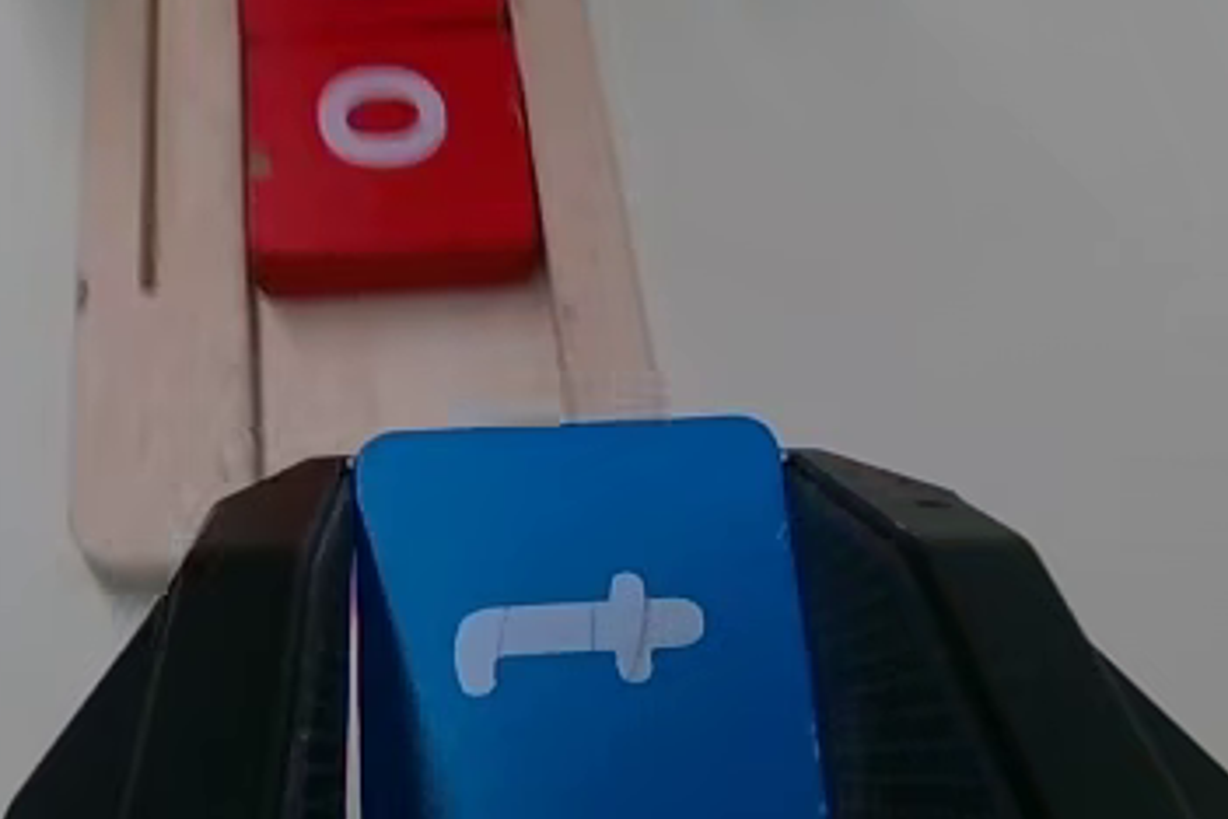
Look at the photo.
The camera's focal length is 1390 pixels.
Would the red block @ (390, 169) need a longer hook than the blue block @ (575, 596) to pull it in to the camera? Yes
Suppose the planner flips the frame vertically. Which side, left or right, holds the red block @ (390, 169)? Left
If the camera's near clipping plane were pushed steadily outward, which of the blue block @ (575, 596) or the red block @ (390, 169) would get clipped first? The blue block
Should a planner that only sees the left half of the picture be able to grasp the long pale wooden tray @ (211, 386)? Yes
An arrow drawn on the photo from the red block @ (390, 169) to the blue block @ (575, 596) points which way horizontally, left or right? Right
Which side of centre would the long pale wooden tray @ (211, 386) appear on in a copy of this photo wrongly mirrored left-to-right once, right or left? Right
